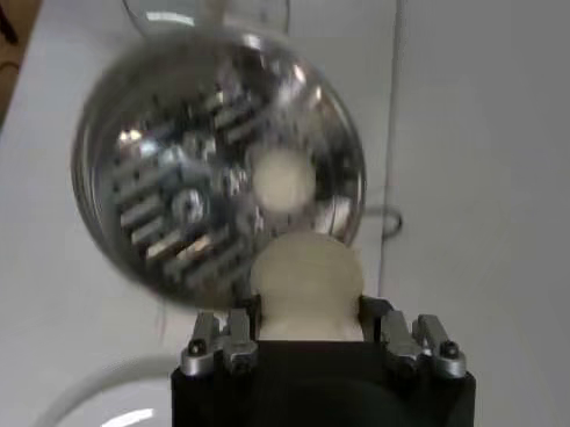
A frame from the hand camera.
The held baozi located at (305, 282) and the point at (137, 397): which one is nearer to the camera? held baozi located at (305, 282)
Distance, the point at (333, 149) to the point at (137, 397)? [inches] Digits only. 16.1
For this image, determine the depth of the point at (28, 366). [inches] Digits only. 19.1
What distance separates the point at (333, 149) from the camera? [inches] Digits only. 17.2
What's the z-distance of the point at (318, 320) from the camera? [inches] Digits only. 9.1
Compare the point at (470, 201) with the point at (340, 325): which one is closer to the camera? point at (340, 325)
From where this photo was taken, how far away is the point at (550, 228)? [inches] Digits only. 30.5
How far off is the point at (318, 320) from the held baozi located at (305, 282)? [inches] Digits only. 1.0
